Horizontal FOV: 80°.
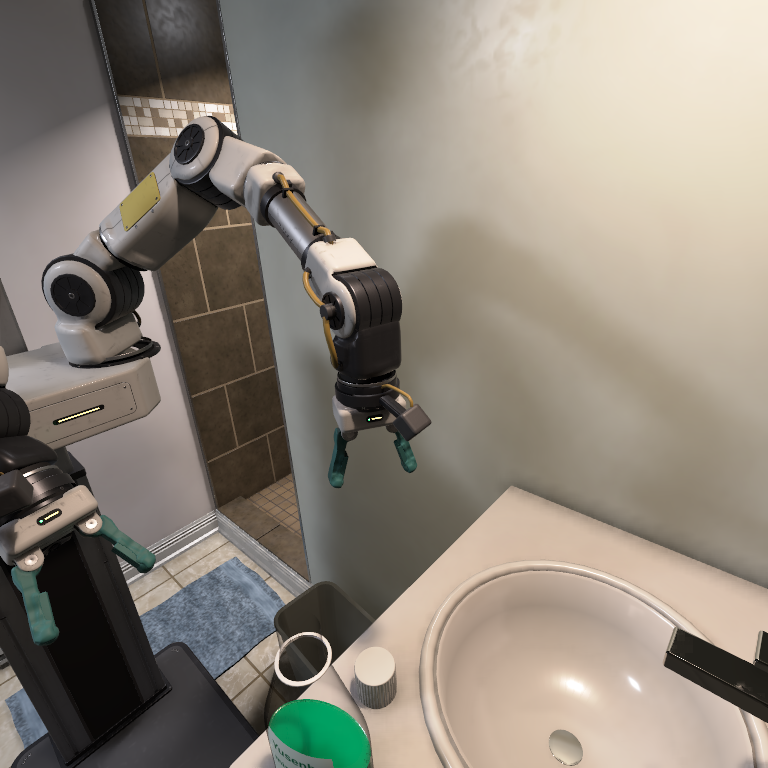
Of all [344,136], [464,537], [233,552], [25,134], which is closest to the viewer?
[464,537]

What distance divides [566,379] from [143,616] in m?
1.688

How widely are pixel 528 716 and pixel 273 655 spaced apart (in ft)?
3.668

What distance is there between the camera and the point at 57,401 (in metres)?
0.596

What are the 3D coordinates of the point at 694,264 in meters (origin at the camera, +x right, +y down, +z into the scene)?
(0.378, -0.145, 0.554)

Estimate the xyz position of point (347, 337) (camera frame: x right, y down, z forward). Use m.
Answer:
(-0.035, -0.045, 0.439)

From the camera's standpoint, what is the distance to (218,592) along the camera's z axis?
5.614 feet

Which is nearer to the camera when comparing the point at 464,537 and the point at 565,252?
the point at 565,252

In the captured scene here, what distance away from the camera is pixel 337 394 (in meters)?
0.475

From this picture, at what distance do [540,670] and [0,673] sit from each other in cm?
175.2

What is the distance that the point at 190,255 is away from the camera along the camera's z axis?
166.2cm

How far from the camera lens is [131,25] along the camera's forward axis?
1.372m

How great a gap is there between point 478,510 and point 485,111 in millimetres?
714

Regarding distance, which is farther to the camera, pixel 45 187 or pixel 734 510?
pixel 45 187

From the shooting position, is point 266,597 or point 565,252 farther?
point 266,597

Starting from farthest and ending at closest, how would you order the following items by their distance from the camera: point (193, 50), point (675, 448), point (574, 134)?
point (193, 50) > point (675, 448) > point (574, 134)

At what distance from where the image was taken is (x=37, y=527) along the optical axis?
390 mm

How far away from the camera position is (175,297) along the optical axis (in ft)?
5.437

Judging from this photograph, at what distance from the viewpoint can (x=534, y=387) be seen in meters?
0.757

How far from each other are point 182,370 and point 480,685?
151.4 centimetres

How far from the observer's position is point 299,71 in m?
0.869

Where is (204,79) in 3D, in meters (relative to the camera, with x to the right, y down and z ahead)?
(-0.615, -1.043, 1.559)

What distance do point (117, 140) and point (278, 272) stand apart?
81.0 centimetres
